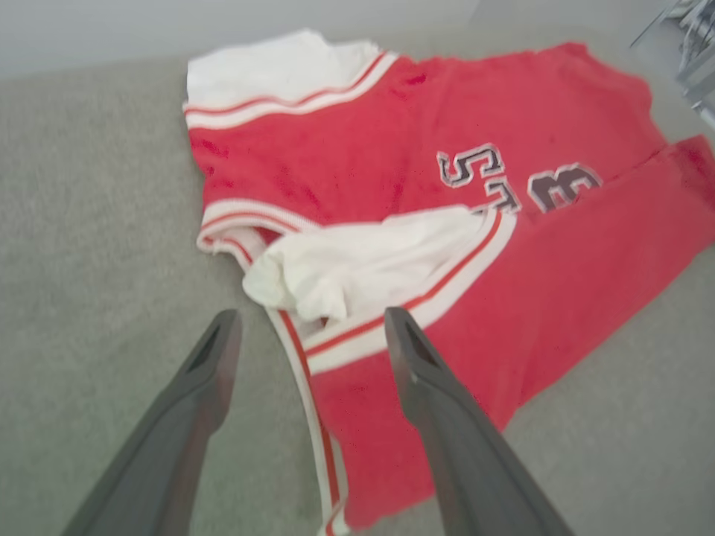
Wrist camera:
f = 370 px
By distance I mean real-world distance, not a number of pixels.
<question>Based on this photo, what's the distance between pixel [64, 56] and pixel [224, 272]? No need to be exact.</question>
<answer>319mm.</answer>
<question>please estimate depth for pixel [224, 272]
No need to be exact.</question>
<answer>192mm.</answer>
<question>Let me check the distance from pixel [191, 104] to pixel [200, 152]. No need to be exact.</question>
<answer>48mm.</answer>
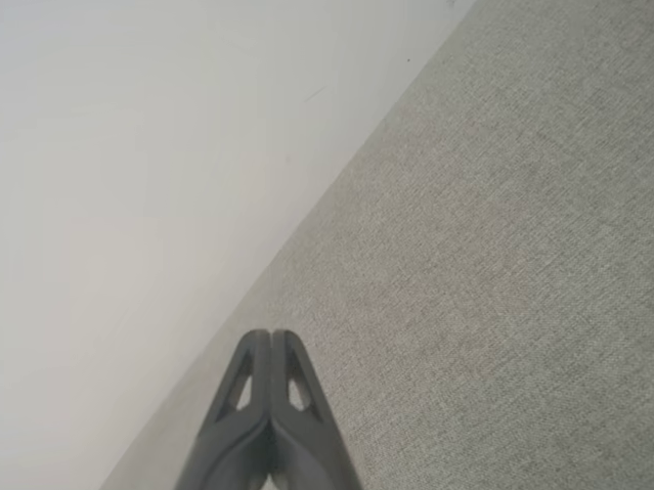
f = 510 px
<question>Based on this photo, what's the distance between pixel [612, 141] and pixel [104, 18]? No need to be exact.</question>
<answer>394mm.</answer>
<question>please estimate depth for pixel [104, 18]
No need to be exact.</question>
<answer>416mm.</answer>
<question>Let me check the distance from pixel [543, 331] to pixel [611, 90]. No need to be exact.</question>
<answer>103mm.</answer>
